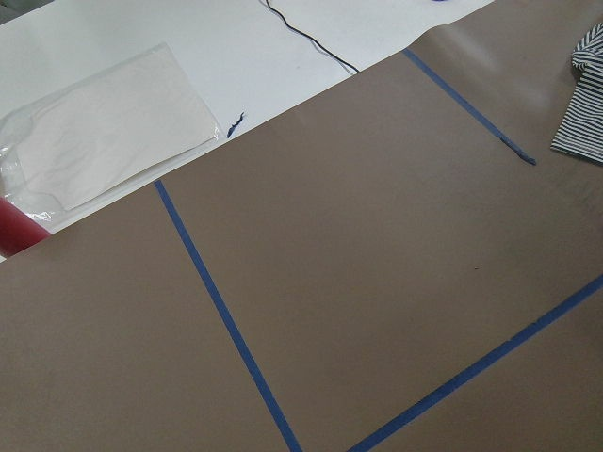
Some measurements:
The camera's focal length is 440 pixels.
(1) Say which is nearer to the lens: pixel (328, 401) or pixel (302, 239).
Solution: pixel (328, 401)
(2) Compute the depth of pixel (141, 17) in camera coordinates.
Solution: 91.6 cm
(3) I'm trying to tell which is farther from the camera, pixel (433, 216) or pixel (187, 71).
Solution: pixel (187, 71)
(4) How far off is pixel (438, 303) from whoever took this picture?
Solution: 46.5 cm
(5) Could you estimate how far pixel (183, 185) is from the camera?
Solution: 57.6 cm
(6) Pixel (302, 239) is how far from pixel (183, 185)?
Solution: 18.1 cm
